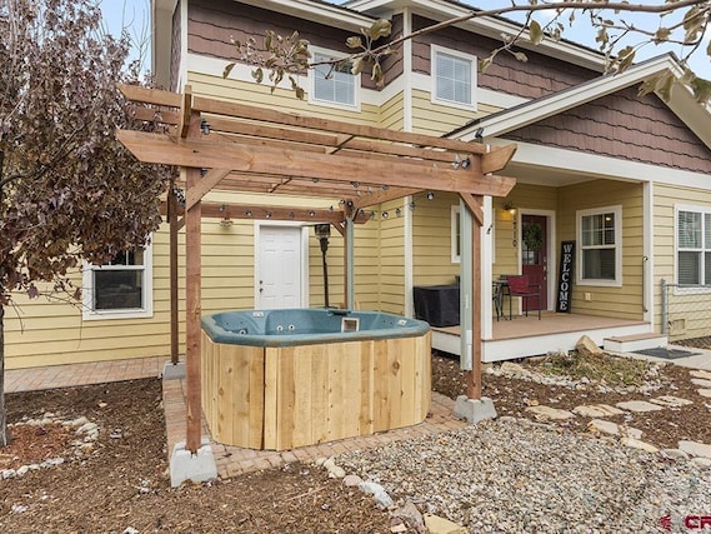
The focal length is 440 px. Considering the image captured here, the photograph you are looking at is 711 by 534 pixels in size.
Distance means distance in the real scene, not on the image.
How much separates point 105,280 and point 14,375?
1496 millimetres

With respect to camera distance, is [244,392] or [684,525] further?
[244,392]

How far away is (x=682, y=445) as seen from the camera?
3262 millimetres

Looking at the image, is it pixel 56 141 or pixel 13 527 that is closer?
pixel 13 527

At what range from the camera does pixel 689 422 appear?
3749mm

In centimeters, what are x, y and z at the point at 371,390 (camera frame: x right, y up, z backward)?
(13, -98, -344)

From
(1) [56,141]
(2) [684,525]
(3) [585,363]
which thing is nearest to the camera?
(2) [684,525]

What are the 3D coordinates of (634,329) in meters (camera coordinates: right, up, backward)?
(4.29, -0.96, -6.75)

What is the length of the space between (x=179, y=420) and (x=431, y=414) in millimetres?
2164

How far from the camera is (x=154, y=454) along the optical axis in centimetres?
313

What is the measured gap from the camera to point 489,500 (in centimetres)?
243

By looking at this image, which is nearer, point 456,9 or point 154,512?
point 154,512

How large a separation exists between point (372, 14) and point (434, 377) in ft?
18.7

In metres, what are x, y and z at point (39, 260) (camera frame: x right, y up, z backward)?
(-2.05, 0.04, -2.82)

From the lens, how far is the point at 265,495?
251 centimetres

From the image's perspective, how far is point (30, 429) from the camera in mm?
3545

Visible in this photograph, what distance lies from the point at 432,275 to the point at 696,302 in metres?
4.69

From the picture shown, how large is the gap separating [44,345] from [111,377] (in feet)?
3.98

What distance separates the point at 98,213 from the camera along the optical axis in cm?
296

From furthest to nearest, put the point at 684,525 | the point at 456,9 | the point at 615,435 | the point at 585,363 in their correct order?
the point at 456,9, the point at 585,363, the point at 615,435, the point at 684,525

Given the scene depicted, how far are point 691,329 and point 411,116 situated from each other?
5.97 meters

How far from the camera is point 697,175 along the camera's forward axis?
7484mm

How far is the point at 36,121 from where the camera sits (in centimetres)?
281
